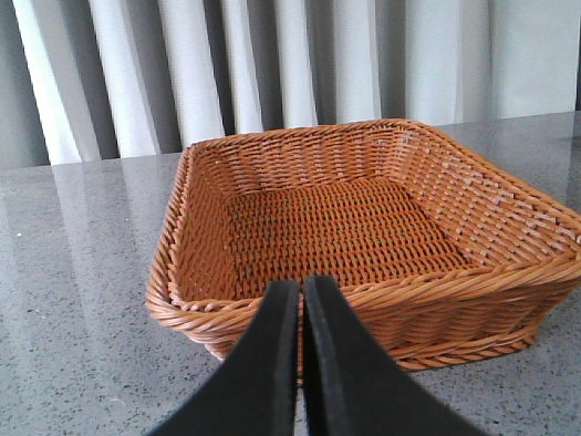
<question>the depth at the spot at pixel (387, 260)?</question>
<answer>397 mm</answer>
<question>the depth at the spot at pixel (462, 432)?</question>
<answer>65 mm</answer>
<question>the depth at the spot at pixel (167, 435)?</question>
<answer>66 mm</answer>
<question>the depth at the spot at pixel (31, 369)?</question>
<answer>338 mm</answer>
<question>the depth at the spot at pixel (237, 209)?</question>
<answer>512 mm</answer>
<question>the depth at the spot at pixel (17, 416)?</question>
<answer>300 mm</answer>
